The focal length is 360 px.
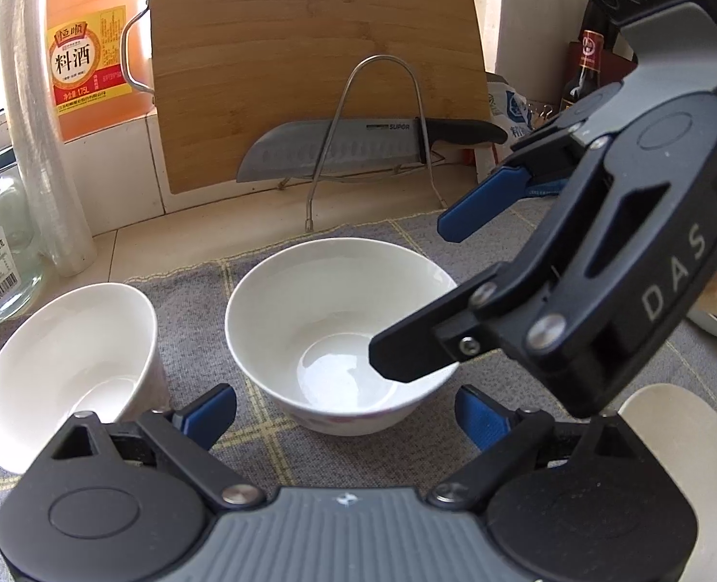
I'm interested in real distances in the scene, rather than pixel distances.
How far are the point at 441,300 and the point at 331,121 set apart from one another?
23.9 centimetres

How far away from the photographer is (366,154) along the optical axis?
1.018 feet

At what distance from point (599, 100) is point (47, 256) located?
1.355 feet

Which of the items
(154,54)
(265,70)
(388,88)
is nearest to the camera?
(154,54)

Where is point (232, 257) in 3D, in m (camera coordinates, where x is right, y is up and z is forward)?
(-0.099, 0.027, 0.272)

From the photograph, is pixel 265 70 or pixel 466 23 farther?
pixel 466 23

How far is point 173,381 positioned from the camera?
17.9cm

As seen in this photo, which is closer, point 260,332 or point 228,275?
point 260,332

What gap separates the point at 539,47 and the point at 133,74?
0.540 m

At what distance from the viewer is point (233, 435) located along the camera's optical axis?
161 millimetres

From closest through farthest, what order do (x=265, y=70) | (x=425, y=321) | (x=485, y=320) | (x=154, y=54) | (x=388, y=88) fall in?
(x=485, y=320) → (x=425, y=321) → (x=154, y=54) → (x=265, y=70) → (x=388, y=88)

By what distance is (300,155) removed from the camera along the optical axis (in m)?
0.282

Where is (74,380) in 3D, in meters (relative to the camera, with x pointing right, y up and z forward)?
(-0.161, -0.050, 0.153)

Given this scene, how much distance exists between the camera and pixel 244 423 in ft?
0.546

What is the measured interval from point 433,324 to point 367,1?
13.09 inches

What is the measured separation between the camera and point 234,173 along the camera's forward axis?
266 mm

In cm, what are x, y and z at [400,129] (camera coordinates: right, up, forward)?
(4.1, 15.2, 31.2)

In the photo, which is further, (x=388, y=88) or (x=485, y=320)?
(x=388, y=88)

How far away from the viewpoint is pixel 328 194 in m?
0.363

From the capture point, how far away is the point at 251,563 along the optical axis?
0.128 feet

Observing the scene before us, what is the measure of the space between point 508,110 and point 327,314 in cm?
37.6

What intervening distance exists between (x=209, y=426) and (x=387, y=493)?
75mm

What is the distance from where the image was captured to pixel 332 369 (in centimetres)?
19.2
